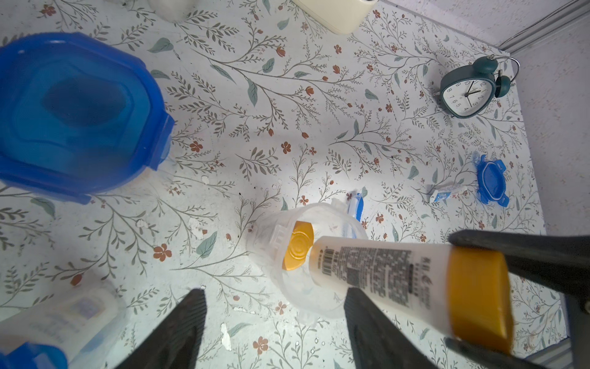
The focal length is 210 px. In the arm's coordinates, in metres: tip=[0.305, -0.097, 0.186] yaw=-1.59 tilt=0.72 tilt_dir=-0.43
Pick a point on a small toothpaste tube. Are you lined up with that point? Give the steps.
Small toothpaste tube: pixel (441, 194)
Going straight down, the gripper lands at: (234, 250)
Gap right in the image ~ 0.369 m
Gap up in the image ~ 0.080 m
Image right, in the arm's axes = (cos(yaw), sin(yaw)) = (cos(-1.59), sin(-1.59)) = (-0.019, -1.000)
Image up, in the arm's axes = (-sin(yaw), cos(yaw)) = (1.000, -0.019)
Move = gap right * image right + gap up * image up = 0.369 * (-0.019, -1.000) + 0.080 * (1.000, -0.019) = (0.073, -0.371) m
New position = tip + move = (0.305, -0.097) + (0.073, -0.371) = (0.378, -0.468) m
Length of the move = sqrt(0.073**2 + (-0.371)**2) = 0.378 m
Lined up (within 0.02 m)? 0.378 >= 0.02, so no
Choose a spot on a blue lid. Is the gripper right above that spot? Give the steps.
Blue lid: pixel (78, 90)
Going straight down, the gripper lands at: (234, 250)
Gap right in the image ~ -0.110 m
Gap up in the image ~ 0.107 m
Image right, in the arm's axes = (cos(yaw), sin(yaw)) = (cos(-1.59), sin(-1.59)) = (-0.019, -1.000)
Image up, in the arm's axes = (-sin(yaw), cos(yaw)) = (1.000, -0.019)
Move = gap right * image right + gap up * image up = -0.110 * (-0.019, -1.000) + 0.107 * (1.000, -0.019) = (0.109, 0.108) m
New position = tip + move = (0.305, -0.097) + (0.109, 0.108) = (0.414, 0.011) m
Length of the move = sqrt(0.109**2 + 0.108**2) = 0.153 m
Lined up (within 0.02 m)? 0.153 >= 0.02, so no
